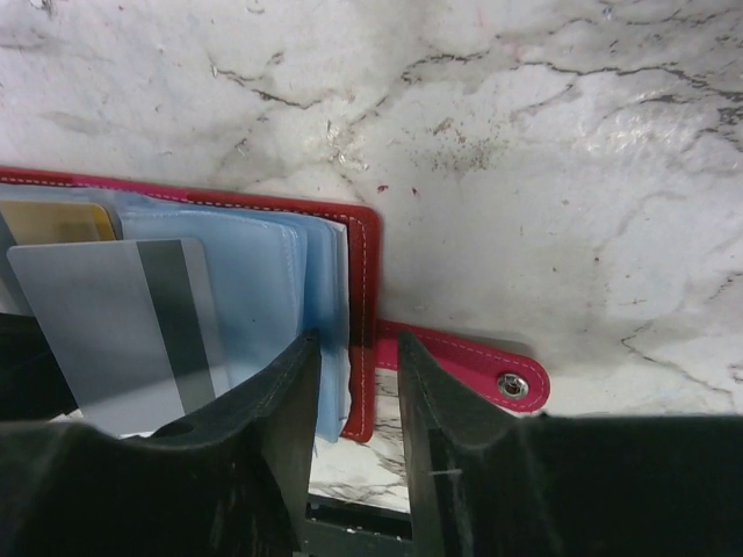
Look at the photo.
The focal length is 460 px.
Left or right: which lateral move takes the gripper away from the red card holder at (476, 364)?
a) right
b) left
b) left
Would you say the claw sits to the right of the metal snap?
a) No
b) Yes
a) No
